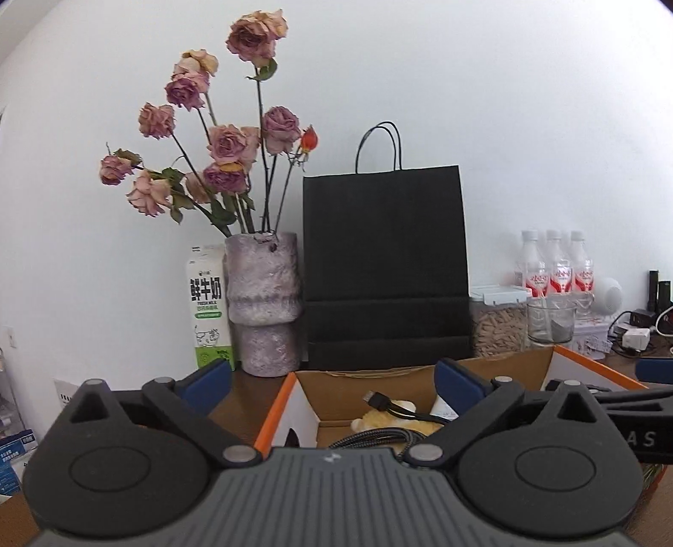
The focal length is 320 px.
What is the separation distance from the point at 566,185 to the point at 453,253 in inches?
13.95

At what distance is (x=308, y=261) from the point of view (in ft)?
1.623

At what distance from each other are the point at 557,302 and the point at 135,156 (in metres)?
0.806

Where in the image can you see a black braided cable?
(392, 436)

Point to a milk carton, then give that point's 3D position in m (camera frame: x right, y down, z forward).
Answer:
(208,308), at (-0.228, 0.062, 0.536)

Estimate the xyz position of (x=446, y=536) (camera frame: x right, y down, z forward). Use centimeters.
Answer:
(1.7, 4.1, 3.4)

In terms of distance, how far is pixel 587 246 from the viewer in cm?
52.5

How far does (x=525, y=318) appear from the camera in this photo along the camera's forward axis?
0.448 m

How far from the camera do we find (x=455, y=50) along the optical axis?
54.0 centimetres

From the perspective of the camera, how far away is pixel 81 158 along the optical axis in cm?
68.3

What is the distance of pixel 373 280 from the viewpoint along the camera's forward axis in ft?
1.581

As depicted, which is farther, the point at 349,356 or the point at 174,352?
the point at 174,352

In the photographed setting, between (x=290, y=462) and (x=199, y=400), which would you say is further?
(x=199, y=400)

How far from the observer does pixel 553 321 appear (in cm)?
42.0

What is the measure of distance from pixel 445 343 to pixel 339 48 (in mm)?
635

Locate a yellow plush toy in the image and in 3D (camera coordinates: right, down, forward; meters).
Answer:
(379, 419), at (0.038, 0.128, 0.258)

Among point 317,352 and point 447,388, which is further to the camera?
point 317,352

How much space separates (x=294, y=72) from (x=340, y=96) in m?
0.125

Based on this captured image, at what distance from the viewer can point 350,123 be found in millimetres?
582

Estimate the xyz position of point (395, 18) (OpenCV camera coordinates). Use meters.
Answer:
(0.136, -0.590, 0.552)
